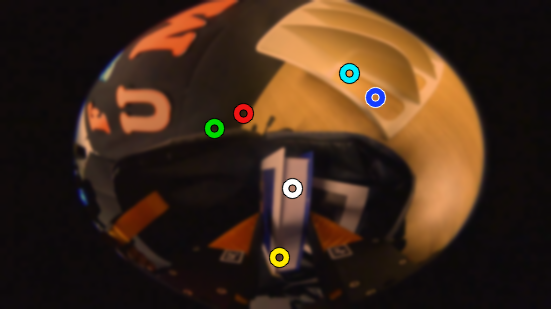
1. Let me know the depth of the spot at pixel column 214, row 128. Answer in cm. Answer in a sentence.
The camera is 65 cm from the spot at pixel column 214, row 128.
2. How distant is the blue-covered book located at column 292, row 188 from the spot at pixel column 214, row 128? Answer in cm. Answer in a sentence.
My estimate is 67 cm.
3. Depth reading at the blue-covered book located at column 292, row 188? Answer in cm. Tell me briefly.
Depth: 10 cm.
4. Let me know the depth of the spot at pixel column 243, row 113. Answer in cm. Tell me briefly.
Estimated at 63 cm.
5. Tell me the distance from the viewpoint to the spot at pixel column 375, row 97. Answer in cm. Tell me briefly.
Depth: 17 cm.
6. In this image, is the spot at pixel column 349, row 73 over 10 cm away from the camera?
yes
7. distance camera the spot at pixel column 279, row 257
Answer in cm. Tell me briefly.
10 cm or so.
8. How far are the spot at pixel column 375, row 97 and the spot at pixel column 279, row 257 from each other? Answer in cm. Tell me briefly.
Around 28 cm, point to point.
